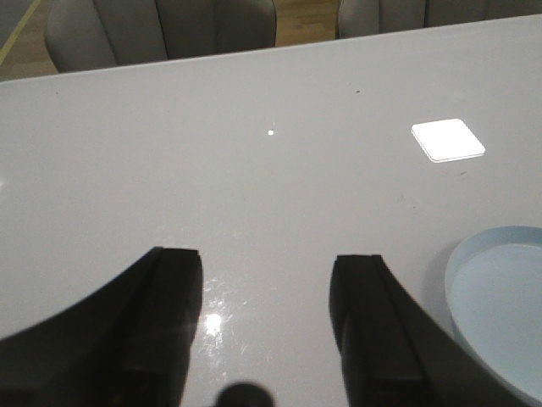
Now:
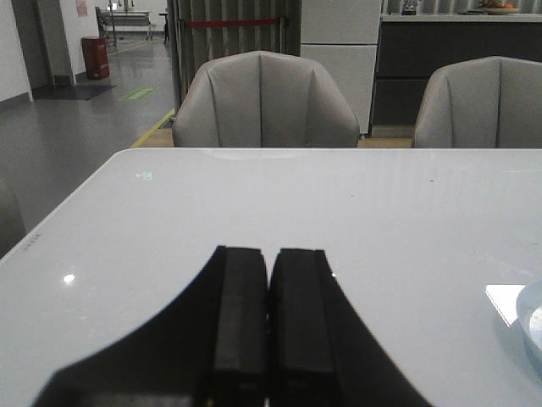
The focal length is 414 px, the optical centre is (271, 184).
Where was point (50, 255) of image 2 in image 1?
out of view
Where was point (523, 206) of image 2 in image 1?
[452, 117]
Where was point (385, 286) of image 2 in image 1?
[313, 262]
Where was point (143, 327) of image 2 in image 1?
on the gripper
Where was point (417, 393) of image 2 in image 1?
on the gripper
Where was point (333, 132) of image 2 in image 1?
[246, 20]
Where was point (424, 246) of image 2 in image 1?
[352, 195]
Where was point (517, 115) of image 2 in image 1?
out of view
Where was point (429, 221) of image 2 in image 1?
[356, 156]
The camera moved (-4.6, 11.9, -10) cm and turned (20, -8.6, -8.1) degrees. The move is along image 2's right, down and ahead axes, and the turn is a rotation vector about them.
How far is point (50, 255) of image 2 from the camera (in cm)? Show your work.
Match in image 1: out of view, so can't triangulate
Depth by eye ≈ 53.6 cm
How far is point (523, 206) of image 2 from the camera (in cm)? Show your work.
Match in image 1: (452, 117)
Lens distortion: small
Corrected for the turn = (452, 117) rotated by (-20, 8.6, 8.1) degrees = (534, 297)
Shift in y = 297 − 206 = 91 px
Pixels from centre = 297 − 184 = 113 px
Depth = (focal length × move down − pixels from centre × move ahead) ÷ shift = (414 × 11.9 − 113 × (-10)) ÷ 91 = (4926.6 − (-1130)) ÷ 91 = 6056.6 ÷ 91 = 66.6 cm
